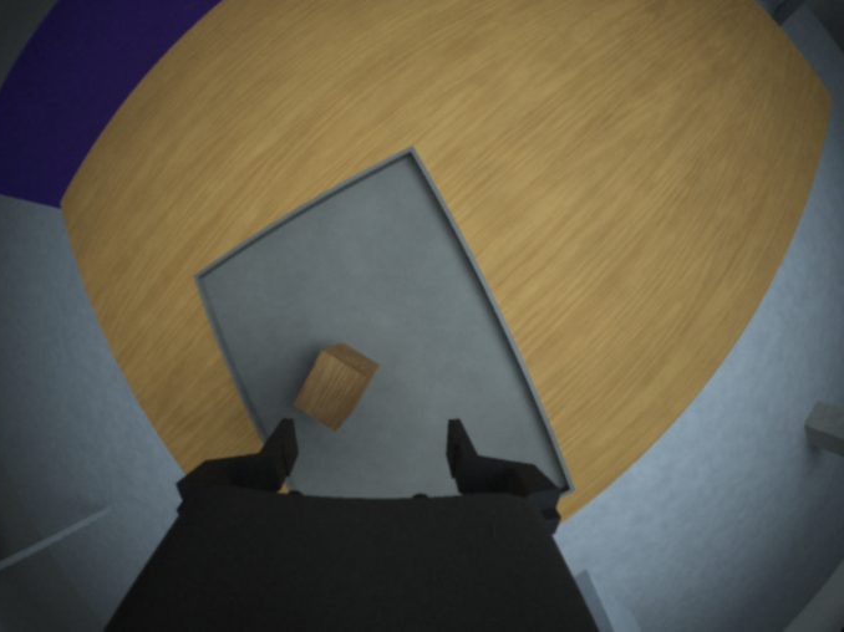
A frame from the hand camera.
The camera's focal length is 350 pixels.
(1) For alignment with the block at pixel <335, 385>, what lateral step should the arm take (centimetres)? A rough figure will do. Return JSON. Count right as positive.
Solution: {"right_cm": -3}
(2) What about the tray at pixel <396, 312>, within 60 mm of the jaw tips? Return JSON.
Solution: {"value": false}
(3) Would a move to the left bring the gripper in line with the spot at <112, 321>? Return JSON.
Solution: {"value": true}
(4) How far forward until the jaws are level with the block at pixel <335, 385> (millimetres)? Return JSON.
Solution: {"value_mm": 81}
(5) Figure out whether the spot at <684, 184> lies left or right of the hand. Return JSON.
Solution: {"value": "right"}
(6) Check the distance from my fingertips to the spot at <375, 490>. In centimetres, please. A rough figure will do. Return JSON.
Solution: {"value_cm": 16}
